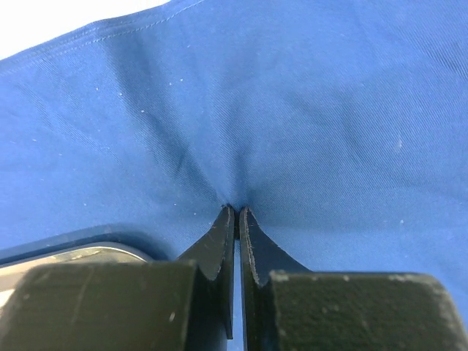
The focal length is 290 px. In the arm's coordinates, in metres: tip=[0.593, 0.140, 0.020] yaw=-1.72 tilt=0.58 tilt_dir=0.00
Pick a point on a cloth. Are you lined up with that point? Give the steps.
Cloth: at (316, 113)
Going straight down, the gripper lands at: (238, 210)
Error right in the picture ≈ 0.037 m
Error up in the picture ≈ 0.050 m
Picture right, in the arm's axes = (cos(yaw), sin(yaw)) = (cos(-1.72), sin(-1.72)) = (-0.149, -0.989)
Picture up, in the arm's axes = (-sin(yaw), cos(yaw)) = (0.989, -0.149)
Move = error right × picture right + error up × picture up = 0.037 × (-0.149, -0.989) + 0.050 × (0.989, -0.149) = (0.044, -0.044) m
Target = tip + move = (0.593, 0.140) + (0.044, -0.044) = (0.637, 0.096) m
Distance to move = √(0.044² + (-0.044)²) = 0.062 m
Lined up (within 0.02 m)? 0.062 ≥ 0.02, so no
